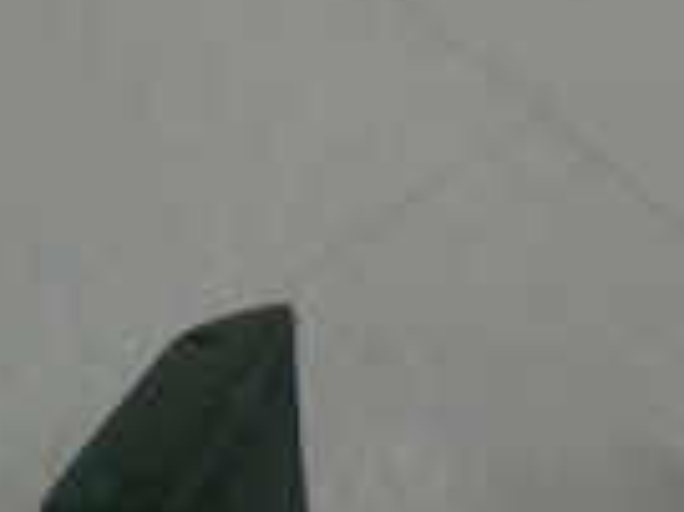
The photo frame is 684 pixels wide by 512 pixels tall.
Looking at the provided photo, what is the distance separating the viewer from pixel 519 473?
0.414ft

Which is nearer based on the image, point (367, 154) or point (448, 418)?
point (448, 418)

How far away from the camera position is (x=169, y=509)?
2.69 inches

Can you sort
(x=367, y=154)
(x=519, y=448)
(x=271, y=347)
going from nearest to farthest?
(x=271, y=347)
(x=519, y=448)
(x=367, y=154)

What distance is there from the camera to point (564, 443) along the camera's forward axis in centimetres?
12.8

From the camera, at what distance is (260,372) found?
0.089 metres

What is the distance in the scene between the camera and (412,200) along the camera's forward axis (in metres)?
0.150

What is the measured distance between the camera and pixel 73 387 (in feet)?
0.448

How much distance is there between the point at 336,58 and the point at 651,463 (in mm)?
77

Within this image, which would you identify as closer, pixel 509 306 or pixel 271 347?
pixel 271 347

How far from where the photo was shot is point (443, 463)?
0.418 ft

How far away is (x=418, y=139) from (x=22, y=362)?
60mm

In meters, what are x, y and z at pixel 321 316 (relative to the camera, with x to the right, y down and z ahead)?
(-0.002, 0.008, 0.140)

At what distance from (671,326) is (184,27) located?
85 mm

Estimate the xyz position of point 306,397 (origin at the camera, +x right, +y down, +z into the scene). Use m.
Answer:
(-0.004, 0.017, 0.134)

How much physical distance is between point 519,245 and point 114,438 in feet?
0.261

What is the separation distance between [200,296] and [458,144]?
0.138 feet

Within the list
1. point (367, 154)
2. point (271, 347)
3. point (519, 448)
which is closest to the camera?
point (271, 347)

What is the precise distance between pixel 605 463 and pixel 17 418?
6.9cm

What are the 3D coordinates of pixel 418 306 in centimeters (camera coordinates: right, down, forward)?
(1.0, 0.7, 14.1)

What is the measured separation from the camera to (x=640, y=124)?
0.514 feet

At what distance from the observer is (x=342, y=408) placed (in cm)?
13.3
